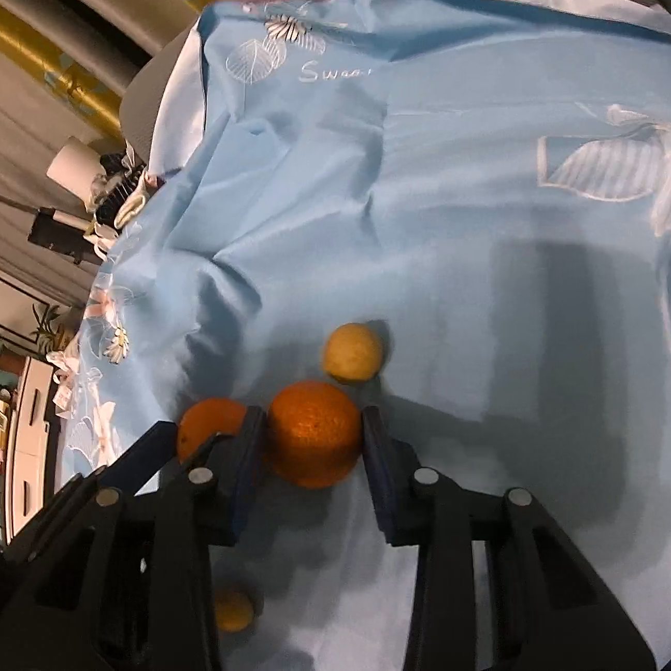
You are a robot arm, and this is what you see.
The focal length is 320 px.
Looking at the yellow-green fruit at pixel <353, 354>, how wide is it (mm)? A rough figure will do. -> 25
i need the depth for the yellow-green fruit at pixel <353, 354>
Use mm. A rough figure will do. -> 125
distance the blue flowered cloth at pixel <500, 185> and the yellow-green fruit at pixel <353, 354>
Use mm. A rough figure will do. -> 98
